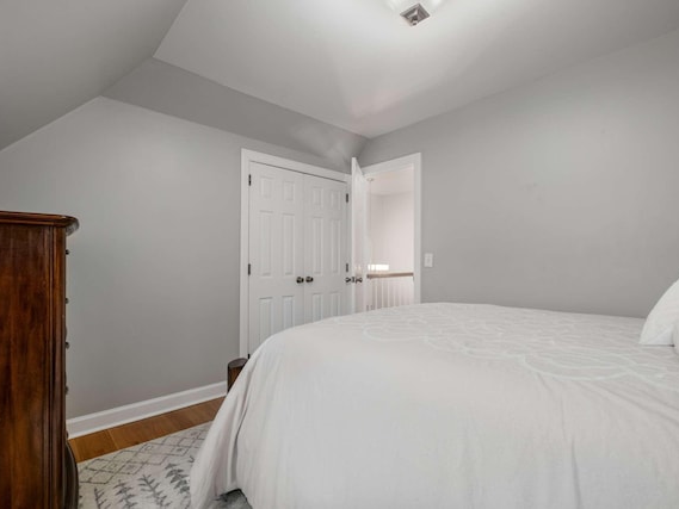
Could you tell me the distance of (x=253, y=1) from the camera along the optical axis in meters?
1.68

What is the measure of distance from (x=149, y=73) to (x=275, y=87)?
840 millimetres

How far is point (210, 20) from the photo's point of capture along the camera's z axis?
181 cm

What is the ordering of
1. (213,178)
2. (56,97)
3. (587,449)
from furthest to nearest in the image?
(213,178), (56,97), (587,449)

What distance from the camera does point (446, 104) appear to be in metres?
2.80

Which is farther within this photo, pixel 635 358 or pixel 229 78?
pixel 229 78

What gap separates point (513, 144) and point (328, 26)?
5.39ft

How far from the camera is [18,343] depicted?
1095mm

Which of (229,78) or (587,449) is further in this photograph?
(229,78)

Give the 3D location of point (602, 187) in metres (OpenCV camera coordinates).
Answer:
(1.73, -0.44, 2.13)

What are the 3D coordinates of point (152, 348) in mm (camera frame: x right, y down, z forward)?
(-1365, 686, 2390)

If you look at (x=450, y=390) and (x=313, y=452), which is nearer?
(x=450, y=390)

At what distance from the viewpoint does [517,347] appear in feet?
3.48

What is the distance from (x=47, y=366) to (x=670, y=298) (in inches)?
86.0

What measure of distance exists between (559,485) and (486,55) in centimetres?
238

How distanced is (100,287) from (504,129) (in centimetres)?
316

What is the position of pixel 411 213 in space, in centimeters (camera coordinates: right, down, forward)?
(135, -77, 614)

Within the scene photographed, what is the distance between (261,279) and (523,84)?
104 inches

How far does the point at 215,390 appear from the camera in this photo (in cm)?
269

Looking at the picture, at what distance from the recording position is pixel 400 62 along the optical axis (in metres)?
2.22

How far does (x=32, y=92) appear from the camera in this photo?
5.04 feet

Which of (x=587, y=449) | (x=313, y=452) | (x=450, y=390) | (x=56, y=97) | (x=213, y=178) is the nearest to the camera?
(x=587, y=449)

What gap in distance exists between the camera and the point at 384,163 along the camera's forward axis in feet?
11.3
